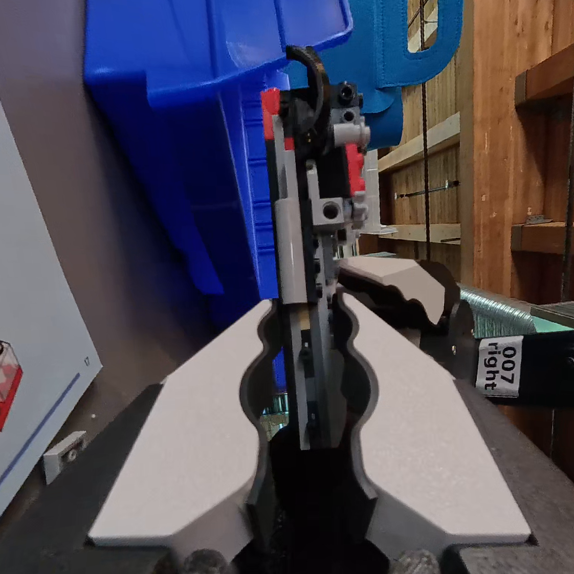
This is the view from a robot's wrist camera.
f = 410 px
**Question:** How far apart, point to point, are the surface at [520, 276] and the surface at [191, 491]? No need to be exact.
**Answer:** The estimated distance from the surface at [191, 491] to the surface at [520, 276] is 4.51 m.

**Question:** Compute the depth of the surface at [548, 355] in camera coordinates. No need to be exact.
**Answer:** The camera sees the surface at [548, 355] at a depth of 0.23 m.

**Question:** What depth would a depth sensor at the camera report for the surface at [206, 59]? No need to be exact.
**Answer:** By my estimate, the surface at [206, 59] is 0.17 m from the camera.

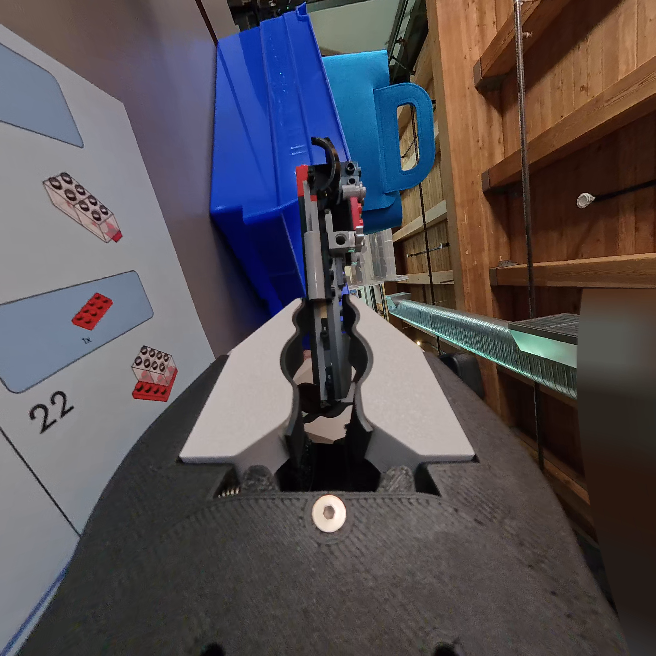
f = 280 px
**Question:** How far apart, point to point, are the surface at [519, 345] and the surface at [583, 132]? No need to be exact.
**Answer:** The estimated distance from the surface at [583, 132] to the surface at [519, 345] is 1.78 m.

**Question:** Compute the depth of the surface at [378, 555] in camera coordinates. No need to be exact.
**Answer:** The camera sees the surface at [378, 555] at a depth of 0.05 m.

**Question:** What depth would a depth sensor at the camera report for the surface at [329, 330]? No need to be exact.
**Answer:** By my estimate, the surface at [329, 330] is 0.13 m from the camera.

